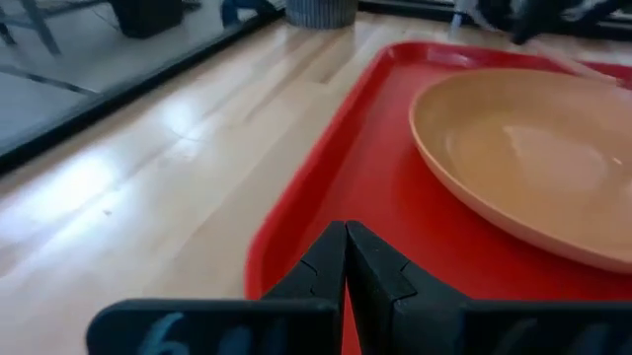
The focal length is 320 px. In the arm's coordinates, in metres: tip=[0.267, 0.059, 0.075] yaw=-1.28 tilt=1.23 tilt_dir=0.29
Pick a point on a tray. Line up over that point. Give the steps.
Tray: at (362, 180)
Spot straight below the gripper: (337, 343)
Offset right in the picture ≈ 0.025 m
Offset up in the picture ≈ 0.123 m
Picture right, in the arm's axes = (cos(yaw), sin(yaw)) = (cos(-1.28), sin(-1.28)) = (0.287, -0.958)
Picture up, in the arm's axes = (-sin(yaw), cos(yaw)) = (0.958, 0.287)
Move = offset right × picture right + offset up × picture up = 0.025 × (0.287, -0.958) + 0.123 × (0.958, 0.287) = (0.125, 0.011) m
Goal = tip + move = (0.267, 0.059) + (0.125, 0.011) = (0.392, 0.070) m
Distance to move = √(0.125² + 0.011²) = 0.125 m
Lined up to begin with (within 0.02 m)? 0.125 ≥ 0.02, so no
